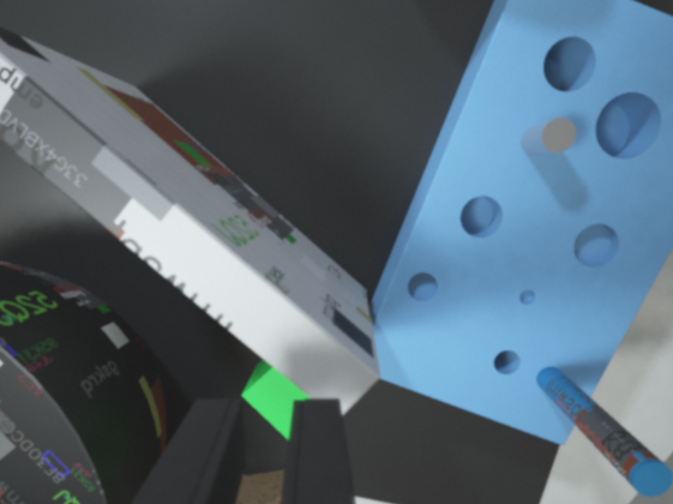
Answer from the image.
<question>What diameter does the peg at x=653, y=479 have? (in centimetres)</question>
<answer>approximately 1 cm</answer>
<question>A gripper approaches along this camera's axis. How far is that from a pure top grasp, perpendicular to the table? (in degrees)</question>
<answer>approximately 9°</answer>
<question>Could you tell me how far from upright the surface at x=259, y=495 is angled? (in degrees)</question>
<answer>approximately 0°</answer>
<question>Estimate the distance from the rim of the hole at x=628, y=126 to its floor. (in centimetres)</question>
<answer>approximately 2 cm</answer>
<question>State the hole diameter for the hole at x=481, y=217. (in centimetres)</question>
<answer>approximately 2 cm</answer>
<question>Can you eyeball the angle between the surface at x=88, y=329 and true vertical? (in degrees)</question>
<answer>approximately 9°</answer>
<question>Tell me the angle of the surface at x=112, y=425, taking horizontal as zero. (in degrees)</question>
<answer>approximately 87°</answer>
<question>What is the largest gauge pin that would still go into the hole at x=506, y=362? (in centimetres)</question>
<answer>approximately 1 cm</answer>
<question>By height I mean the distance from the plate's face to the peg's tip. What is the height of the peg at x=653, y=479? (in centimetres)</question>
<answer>approximately 7 cm</answer>
